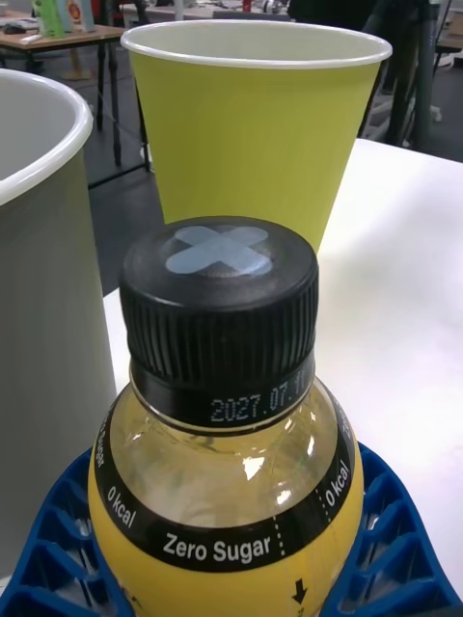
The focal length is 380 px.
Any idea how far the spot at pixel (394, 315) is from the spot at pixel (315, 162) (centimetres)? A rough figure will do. approx. 20 cm
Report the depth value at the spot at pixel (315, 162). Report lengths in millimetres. approx. 289 mm
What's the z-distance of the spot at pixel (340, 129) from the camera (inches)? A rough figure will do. approx. 11 in
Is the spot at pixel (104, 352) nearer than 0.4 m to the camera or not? yes
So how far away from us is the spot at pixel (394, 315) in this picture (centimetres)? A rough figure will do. approx. 40 cm
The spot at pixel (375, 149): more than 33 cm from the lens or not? yes
